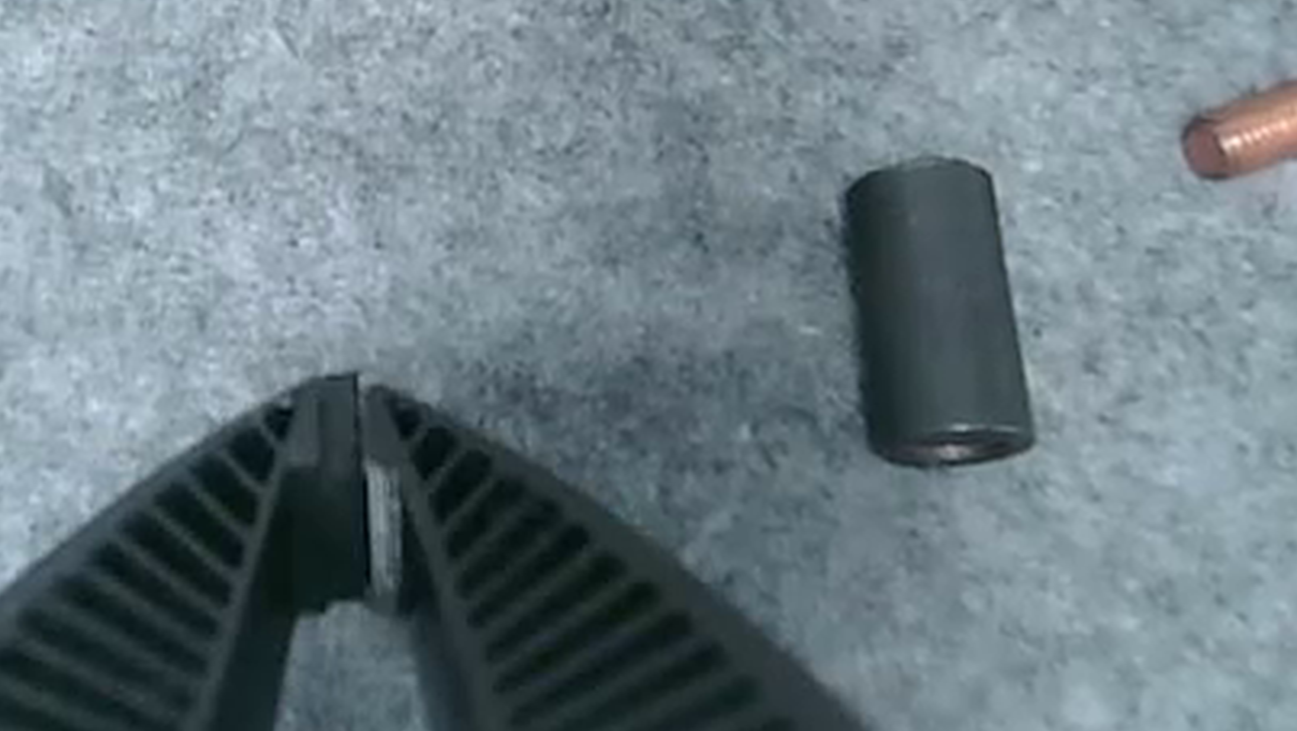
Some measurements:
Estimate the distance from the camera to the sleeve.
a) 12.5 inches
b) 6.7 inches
b
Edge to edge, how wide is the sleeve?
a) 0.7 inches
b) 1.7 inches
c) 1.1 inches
a
